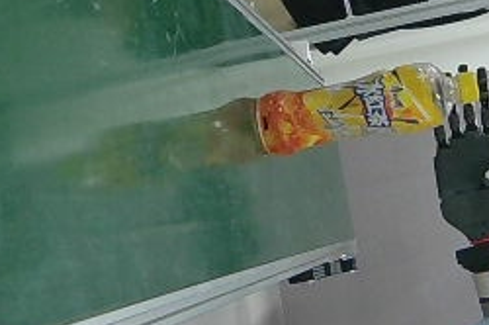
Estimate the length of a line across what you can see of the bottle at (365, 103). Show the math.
Physical size: about 6.2 cm
Endpoints: (361, 78), (371, 134)
Apparent size = sqrt((371 - 361)^2 + (134 - 78)^2) = 57 px
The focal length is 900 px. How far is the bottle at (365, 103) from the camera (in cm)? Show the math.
Distance from the camera = focal length * physical size / apparent size = 900 * 6.2 / 57 = 97.9 cm
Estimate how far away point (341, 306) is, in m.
1.699
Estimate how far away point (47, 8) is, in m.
0.432
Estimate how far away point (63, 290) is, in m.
0.387
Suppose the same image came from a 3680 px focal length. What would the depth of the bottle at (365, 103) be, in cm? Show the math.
Distance from the camera = focal length * physical size / apparent size = 3680 * 6.2 / 57 = 400.3 cm
